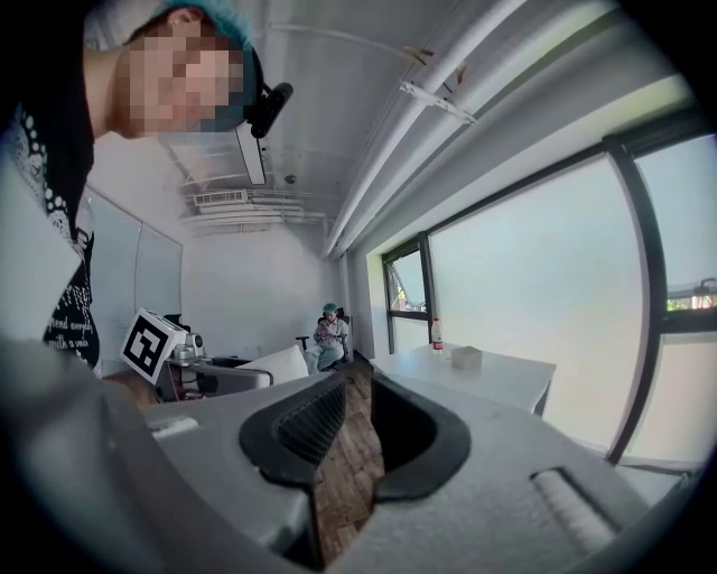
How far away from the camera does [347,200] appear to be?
1.413 metres

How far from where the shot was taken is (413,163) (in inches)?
36.55

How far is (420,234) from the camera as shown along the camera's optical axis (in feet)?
5.536

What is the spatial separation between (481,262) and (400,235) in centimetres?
85.5

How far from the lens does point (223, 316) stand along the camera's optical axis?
255.8cm

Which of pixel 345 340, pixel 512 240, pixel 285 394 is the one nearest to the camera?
pixel 285 394

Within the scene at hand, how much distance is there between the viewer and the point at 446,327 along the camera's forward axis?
1.569 meters

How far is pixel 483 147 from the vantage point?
0.689 meters

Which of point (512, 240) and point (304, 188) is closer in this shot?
point (512, 240)

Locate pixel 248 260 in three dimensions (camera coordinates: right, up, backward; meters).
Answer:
(-2.077, 0.497, -2.780)

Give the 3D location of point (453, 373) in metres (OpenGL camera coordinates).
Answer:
(0.421, -0.394, -0.672)

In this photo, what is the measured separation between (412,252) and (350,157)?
1705 millimetres

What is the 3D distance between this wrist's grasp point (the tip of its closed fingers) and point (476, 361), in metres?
0.863

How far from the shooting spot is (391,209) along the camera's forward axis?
5.360ft

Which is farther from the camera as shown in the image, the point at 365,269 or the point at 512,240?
the point at 365,269

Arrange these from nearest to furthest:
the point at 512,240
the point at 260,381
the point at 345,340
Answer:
the point at 260,381
the point at 512,240
the point at 345,340

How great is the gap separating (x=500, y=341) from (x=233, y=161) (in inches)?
142.52

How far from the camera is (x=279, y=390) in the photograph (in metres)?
0.066

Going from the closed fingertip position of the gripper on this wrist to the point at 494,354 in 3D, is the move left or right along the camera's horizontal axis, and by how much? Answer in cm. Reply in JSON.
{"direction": "right", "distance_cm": 76.5}

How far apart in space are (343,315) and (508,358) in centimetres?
217.3

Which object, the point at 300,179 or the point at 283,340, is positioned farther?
the point at 283,340

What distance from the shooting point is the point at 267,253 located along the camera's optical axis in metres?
2.891

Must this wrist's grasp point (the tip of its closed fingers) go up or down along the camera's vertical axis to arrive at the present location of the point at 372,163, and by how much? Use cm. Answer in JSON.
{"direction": "up", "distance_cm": 84.7}

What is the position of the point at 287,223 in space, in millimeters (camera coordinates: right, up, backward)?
(-1429, 1245, -3040)

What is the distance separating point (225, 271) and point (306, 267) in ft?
5.025

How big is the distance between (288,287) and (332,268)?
89.0 cm

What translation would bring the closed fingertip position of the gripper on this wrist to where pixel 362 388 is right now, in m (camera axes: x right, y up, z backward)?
(0.027, -1.213, -1.844)
